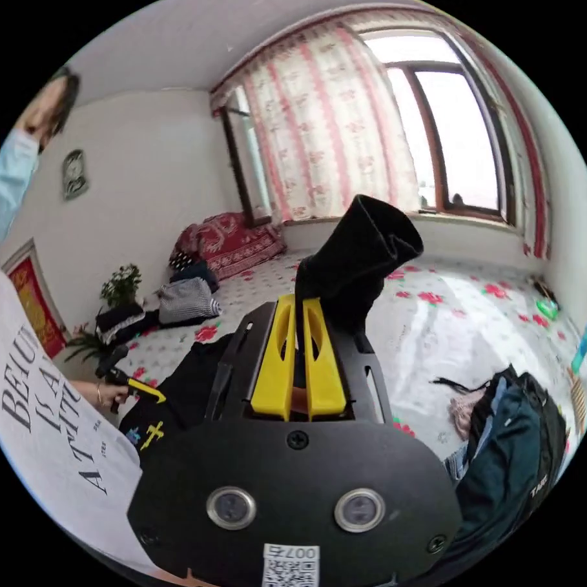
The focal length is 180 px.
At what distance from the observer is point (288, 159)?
1548 millimetres

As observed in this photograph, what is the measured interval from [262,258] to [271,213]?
1.846 ft

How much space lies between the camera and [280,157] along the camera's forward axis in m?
1.580

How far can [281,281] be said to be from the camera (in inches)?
54.44

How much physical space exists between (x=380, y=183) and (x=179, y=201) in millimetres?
2094

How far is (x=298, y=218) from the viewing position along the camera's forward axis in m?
1.880

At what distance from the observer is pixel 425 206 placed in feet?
4.101

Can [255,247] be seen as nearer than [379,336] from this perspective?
No

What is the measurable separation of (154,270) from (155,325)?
37.29 inches

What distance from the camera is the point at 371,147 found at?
1129mm

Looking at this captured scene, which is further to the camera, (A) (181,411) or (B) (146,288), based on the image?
(B) (146,288)

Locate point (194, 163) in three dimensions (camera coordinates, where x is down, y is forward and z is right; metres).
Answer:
(-1.601, 1.688, -1.207)

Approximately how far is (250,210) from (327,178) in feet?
2.721

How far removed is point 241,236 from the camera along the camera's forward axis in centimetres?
179.2

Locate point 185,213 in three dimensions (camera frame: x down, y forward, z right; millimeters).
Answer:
(-942, 1770, -1258)

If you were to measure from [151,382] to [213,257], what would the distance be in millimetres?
1264

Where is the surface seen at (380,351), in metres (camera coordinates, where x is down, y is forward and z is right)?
(0.212, 0.604, 0.324)

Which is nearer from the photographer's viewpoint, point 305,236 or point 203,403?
point 203,403

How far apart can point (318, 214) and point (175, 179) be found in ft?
5.566

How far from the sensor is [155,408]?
44.4cm

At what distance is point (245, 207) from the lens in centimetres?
173.2

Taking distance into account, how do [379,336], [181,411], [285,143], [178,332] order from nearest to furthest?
[181,411]
[379,336]
[178,332]
[285,143]

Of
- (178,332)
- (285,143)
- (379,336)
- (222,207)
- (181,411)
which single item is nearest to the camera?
(181,411)
